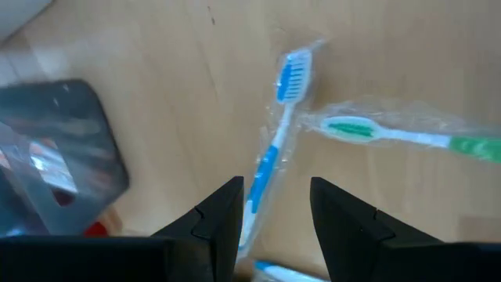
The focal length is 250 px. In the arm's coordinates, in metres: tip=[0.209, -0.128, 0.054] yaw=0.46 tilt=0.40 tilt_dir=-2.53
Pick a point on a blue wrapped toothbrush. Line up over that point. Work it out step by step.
Blue wrapped toothbrush: pixel (273, 149)
Going straight down, the gripper lands at: (307, 136)
Error right in the picture: about -0.022 m
Error up in the picture: about -0.013 m
Picture right, in the arm's axes = (cos(yaw), sin(yaw)) = (cos(0.46), sin(0.46)) = (0.896, 0.444)
Picture up, in the arm's axes = (-sin(yaw), cos(yaw)) = (-0.444, 0.896)
Move = error right * picture right + error up * picture up = -0.022 * (0.896, 0.444) + (-0.013) * (-0.444, 0.896) = (-0.014, -0.021) m
Target = tip + move = (0.209, -0.128) + (-0.014, -0.021) = (0.195, -0.149) m
Length of the move = sqrt((-0.014)^2 + (-0.021)^2) = 0.025 m
Already lined up (within 0.02 m)? 0.025 >= 0.02, so no
